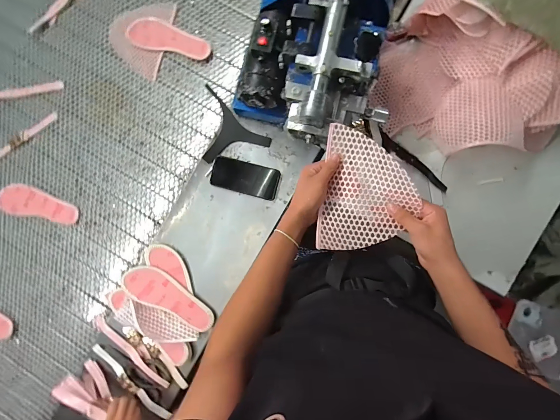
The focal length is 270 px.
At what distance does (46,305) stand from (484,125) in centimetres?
116.7

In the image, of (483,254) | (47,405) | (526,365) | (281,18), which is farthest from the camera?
(47,405)

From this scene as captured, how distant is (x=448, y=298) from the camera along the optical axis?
397mm

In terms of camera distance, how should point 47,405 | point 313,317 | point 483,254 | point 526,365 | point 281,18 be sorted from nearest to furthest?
point 313,317 → point 526,365 → point 281,18 → point 483,254 → point 47,405

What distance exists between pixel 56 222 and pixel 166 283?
360 millimetres

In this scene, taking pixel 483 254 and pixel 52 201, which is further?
pixel 52 201

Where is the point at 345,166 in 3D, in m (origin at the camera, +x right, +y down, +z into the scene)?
(0.110, -0.074, 0.459)

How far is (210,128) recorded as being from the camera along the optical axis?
720mm

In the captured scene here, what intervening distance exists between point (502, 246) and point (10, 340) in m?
1.272

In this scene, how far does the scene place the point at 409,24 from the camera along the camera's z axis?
0.623m

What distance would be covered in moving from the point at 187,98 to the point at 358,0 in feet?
1.538

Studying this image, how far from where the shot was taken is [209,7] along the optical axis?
2.372ft

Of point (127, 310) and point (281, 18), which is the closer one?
point (281, 18)

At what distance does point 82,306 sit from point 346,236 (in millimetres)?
729

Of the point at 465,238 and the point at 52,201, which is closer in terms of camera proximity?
the point at 465,238

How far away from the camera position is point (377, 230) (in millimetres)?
456

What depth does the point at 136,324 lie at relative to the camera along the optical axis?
0.635 m

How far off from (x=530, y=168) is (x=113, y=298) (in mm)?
1046

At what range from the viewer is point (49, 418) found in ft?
2.309

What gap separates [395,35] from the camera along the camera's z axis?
65.1 cm

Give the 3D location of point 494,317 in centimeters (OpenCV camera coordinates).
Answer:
(28.6, 14.3, 36.2)

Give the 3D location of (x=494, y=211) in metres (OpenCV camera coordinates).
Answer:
(0.502, 0.004, 0.637)

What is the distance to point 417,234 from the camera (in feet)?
1.370
